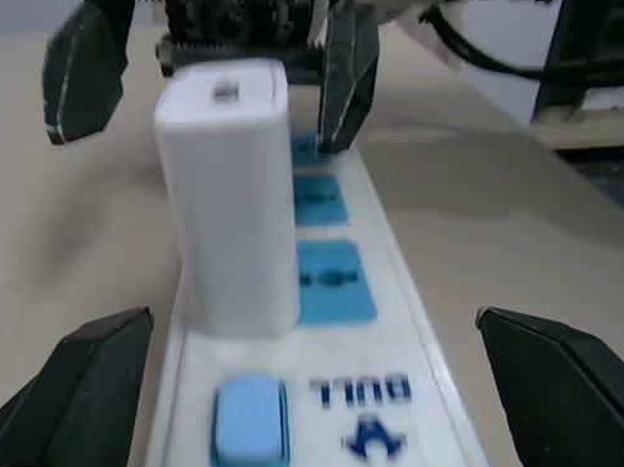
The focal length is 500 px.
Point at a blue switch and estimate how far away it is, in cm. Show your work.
Pixel: (250, 432)
Opposite edges: (214, 425), (287, 425)
Size in the image = 287 - 214 = 73 px
Actual size: about 1.3 cm
Distance = focal length * actual size / size in the image = 500 * 1.3 / 73 = 8.9 cm
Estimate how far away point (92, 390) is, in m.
0.074
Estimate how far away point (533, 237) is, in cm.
19.5
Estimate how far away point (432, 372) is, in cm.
10.3
